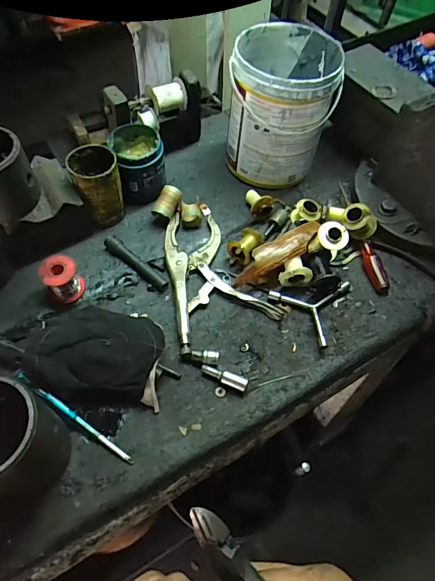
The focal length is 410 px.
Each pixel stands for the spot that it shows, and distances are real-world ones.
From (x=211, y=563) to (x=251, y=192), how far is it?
41.55 inches

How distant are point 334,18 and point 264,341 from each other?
66.3 cm

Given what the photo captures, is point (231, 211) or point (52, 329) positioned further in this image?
point (231, 211)

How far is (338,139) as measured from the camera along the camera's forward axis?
0.83 metres

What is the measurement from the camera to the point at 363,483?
1284 millimetres

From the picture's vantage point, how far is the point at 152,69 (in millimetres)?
1499

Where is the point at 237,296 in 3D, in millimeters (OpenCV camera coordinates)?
(30, 9, 637)

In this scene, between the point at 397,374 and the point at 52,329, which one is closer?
the point at 52,329

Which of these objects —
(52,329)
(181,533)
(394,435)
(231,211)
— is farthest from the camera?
(394,435)

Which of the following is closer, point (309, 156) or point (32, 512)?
point (32, 512)

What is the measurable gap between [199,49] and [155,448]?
111.7cm

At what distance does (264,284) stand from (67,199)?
32.9 centimetres

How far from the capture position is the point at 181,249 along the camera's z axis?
2.271 feet

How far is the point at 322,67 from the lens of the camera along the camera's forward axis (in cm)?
70.2

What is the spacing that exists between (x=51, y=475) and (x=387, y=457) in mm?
1142

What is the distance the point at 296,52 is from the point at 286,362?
53.3 cm

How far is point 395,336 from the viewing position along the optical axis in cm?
62.6

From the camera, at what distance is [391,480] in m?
1.29

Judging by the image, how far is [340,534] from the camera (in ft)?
3.94

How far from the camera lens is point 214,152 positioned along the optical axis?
2.704 feet

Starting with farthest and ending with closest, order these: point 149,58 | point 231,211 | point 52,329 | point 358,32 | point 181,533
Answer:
point 149,58 → point 358,32 → point 181,533 → point 231,211 → point 52,329

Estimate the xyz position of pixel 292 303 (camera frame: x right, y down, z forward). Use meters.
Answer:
(0.115, 0.020, 0.634)

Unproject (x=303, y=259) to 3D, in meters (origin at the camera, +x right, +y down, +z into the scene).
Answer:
(0.135, -0.049, 0.649)
